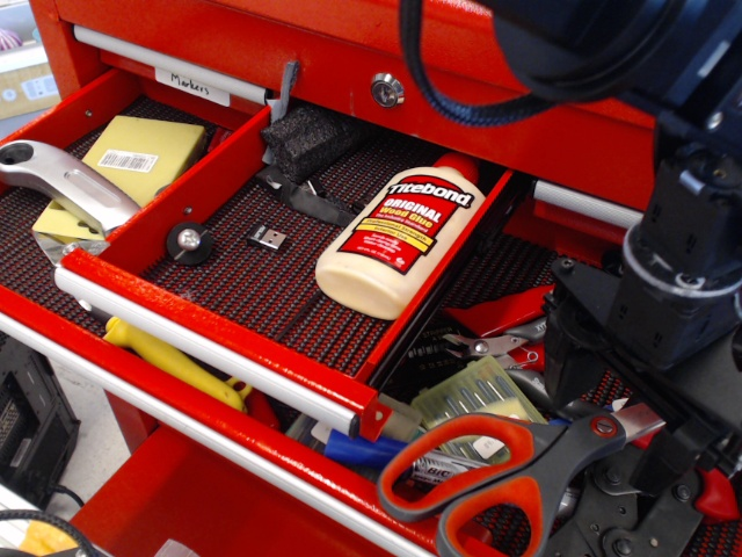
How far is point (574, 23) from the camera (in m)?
0.130
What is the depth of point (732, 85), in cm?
16.1
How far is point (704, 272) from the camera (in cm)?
21.9
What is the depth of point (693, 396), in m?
0.251
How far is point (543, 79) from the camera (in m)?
0.149
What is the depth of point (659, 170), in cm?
23.1
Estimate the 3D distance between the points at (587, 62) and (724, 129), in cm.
5.4
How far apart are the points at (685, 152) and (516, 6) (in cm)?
12.2
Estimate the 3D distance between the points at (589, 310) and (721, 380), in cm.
5.3
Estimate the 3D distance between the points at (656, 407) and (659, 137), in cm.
11.3
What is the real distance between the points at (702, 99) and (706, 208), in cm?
5.1
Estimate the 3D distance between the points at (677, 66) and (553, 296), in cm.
16.4
